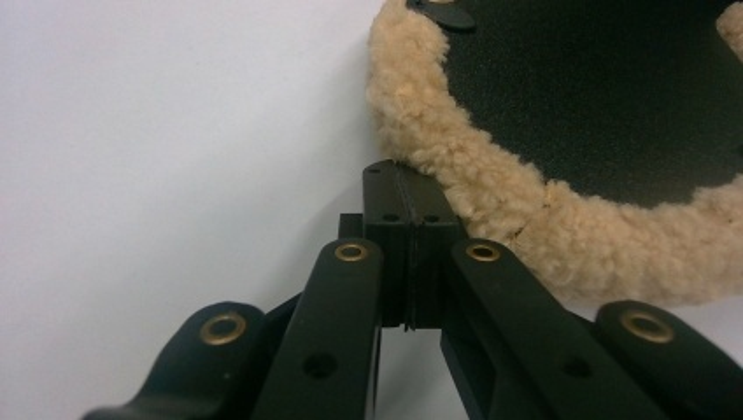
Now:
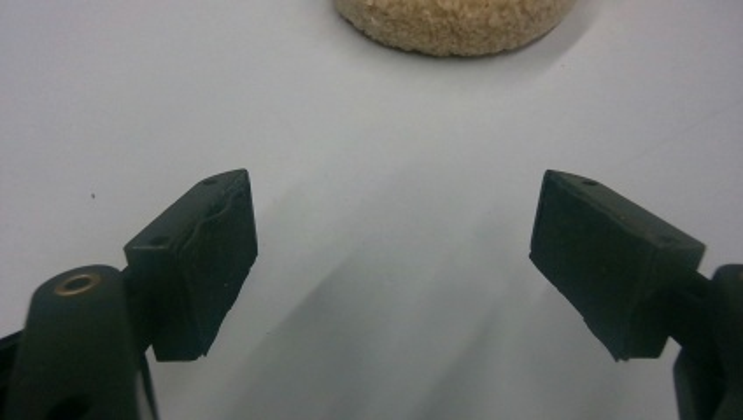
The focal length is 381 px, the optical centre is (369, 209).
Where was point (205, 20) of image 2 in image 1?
[244, 59]
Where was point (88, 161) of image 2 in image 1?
[70, 351]
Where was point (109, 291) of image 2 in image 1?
on the gripper
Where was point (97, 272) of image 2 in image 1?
on the gripper
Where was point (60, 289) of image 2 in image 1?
on the gripper
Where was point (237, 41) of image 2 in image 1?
[296, 108]
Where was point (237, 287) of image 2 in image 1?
on the gripper
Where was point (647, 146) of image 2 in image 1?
out of view
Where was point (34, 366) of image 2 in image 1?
on the gripper
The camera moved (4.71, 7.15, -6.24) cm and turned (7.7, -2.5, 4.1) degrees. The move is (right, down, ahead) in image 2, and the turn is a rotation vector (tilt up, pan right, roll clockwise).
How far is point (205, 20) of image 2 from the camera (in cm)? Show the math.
Same point in image 1: (244, 59)
Lens distortion: small
Without the rotation = (244, 59) rotated by (-7.7, 2.5, -4.1) degrees = (259, 125)
Shift in y = 125 − 20 = 105 px
Pixels from centre = 125 − 209 = -84 px
Depth = (focal length × move down − pixels from centre × move ahead) ÷ shift = (381 × 7.15 − (-84) × (-6.24)) ÷ 105 = (2724.15 − 524.16) ÷ 105 = 2199.99 ÷ 105 = 21.0 cm
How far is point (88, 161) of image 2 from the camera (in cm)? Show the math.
Same point in image 1: (70, 351)
Lens distortion: small
Without the rotation = (70, 351) rotated by (-7.7, 2.5, -4.1) degrees = (91, 429)
Shift in y = 429 − 161 = 268 px
Pixels from centre = 429 − 209 = 220 px
Depth = (focal length × move down − pixels from centre × move ahead) ÷ shift = (381 × 7.15 − 220 × (-6.24)) ÷ 268 = (2724.15 − (-1372.8)) ÷ 268 = 4096.95 ÷ 268 = 15.3 cm
